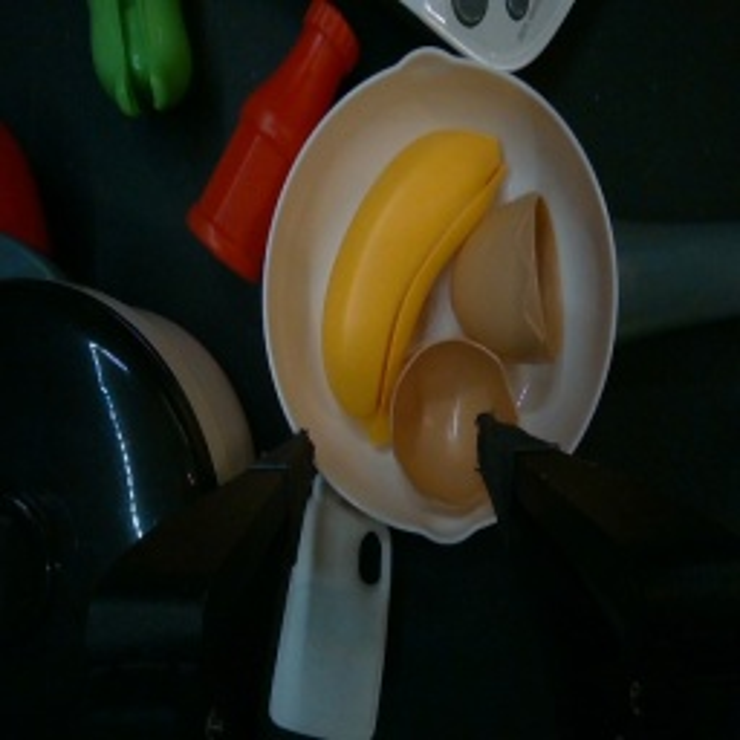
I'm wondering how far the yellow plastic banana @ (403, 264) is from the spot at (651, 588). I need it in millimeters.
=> 101
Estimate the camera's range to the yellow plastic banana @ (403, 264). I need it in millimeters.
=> 149
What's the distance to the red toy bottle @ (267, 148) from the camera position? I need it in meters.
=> 0.150
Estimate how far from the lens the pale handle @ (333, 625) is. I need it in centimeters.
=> 16.1
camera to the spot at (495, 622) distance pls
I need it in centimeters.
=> 18.1
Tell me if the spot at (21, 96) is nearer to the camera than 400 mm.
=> Yes.
